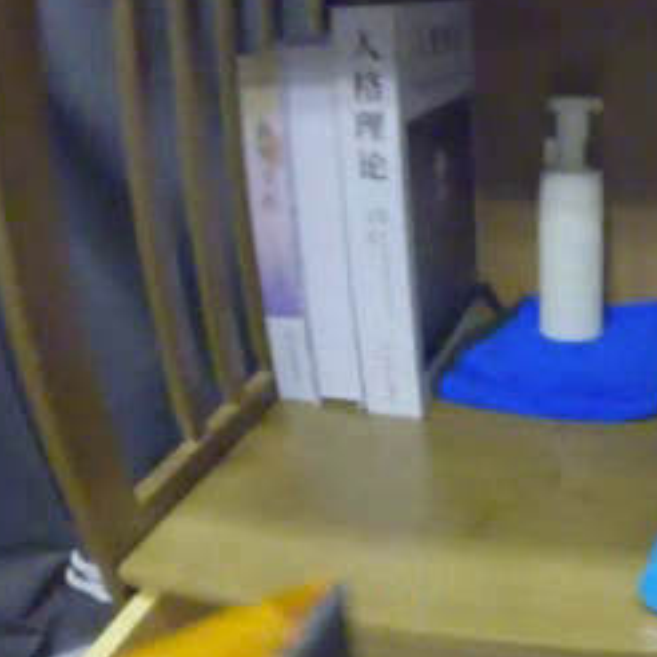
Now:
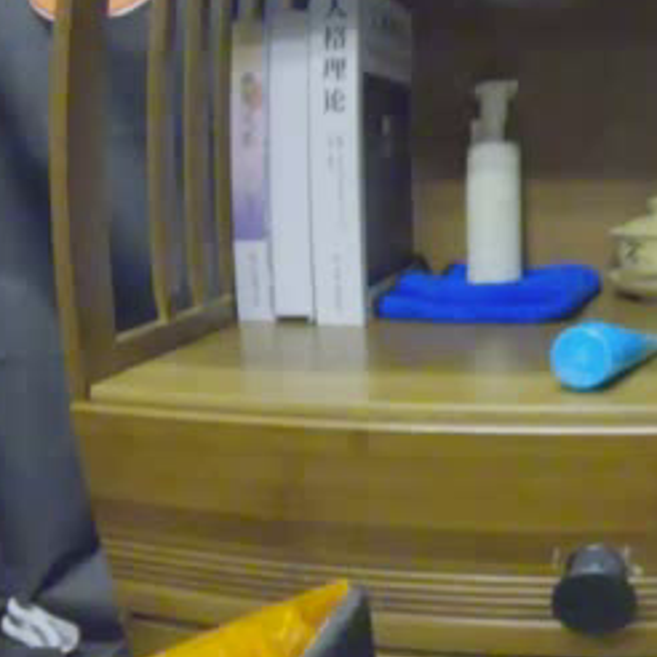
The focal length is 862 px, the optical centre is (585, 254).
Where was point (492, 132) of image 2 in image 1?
[570, 158]
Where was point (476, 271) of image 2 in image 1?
[551, 321]
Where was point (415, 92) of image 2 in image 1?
[476, 109]
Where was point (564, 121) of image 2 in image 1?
out of view
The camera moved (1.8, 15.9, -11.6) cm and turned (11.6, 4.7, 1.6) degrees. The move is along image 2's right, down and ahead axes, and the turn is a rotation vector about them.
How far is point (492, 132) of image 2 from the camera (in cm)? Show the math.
Same point in image 1: (570, 158)
Lens distortion: too large to triangulate
Depth ≈ 69.6 cm
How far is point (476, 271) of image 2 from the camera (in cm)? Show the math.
Same point in image 1: (551, 321)
Lens distortion: too large to triangulate
Depth ≈ 69.1 cm
